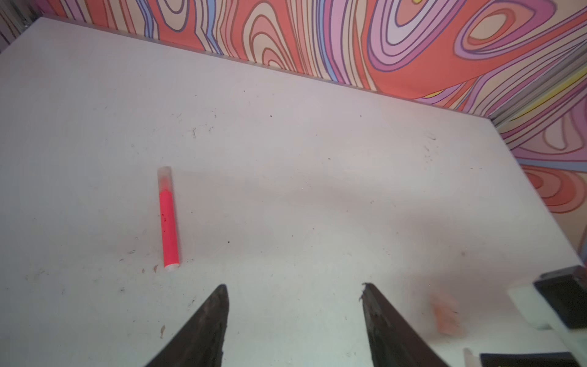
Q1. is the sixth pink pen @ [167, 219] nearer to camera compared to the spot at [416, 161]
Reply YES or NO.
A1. YES.

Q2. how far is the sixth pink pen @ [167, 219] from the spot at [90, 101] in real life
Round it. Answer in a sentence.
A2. Going straight from the spot at [90, 101] to the sixth pink pen @ [167, 219] covers 24 cm.

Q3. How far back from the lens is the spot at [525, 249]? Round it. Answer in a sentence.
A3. The distance from the camera to the spot at [525, 249] is 41 cm.

